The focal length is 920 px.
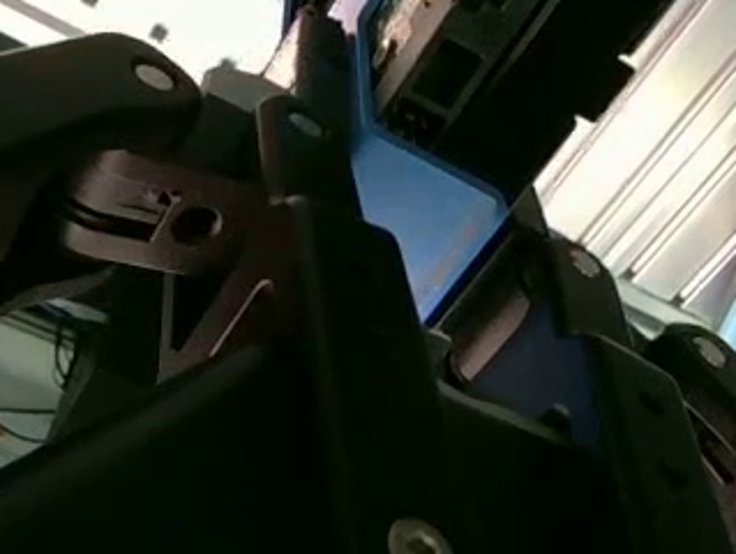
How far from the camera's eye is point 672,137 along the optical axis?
518 millimetres

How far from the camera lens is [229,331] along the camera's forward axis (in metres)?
0.10

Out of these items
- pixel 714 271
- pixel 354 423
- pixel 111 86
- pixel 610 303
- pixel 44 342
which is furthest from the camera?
pixel 44 342

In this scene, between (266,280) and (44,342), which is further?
(44,342)

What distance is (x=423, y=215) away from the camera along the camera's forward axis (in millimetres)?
141

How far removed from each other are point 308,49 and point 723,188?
1.467 feet

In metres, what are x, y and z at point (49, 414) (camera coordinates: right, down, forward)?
(-0.537, 0.230, 1.548)

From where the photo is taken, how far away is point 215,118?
117 millimetres

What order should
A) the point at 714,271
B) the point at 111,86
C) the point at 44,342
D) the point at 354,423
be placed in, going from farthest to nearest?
the point at 44,342, the point at 714,271, the point at 111,86, the point at 354,423

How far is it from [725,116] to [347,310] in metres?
0.48

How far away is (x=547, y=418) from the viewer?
111 millimetres

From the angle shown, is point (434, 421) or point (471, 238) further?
point (471, 238)

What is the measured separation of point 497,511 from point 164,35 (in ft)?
1.43

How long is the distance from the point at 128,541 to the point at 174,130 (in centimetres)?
5.6

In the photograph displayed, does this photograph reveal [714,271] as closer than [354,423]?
No

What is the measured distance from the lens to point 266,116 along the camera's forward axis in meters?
0.12

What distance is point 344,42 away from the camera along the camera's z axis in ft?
0.51

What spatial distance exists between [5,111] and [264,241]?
0.03m

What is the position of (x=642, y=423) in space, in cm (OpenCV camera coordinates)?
(2.9, 1.5, 9.9)

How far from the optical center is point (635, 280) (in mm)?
575

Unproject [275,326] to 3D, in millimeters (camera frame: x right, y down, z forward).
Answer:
(-9, 5, 93)

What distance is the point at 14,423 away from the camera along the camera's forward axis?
61.62 inches
